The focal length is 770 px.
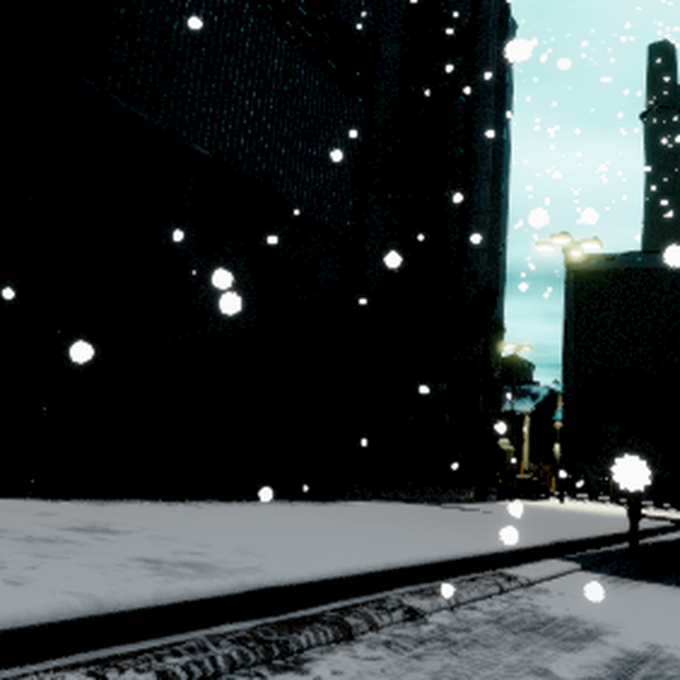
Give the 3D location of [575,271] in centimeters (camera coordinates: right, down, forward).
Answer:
(317, -99, 1057)

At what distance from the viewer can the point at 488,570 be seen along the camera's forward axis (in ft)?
26.8

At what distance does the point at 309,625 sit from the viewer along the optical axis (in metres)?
4.66

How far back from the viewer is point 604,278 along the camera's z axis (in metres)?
10.4

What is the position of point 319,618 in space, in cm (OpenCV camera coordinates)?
(-14, 165, 487)

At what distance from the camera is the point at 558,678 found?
443 centimetres

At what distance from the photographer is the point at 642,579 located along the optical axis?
382 inches

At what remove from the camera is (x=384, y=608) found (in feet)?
17.9

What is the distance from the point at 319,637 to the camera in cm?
453

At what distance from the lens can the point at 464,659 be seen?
15.1 ft

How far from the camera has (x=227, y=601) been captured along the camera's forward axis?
4427mm

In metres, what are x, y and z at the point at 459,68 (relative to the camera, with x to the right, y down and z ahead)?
(3.28, -7.61, 20.90)
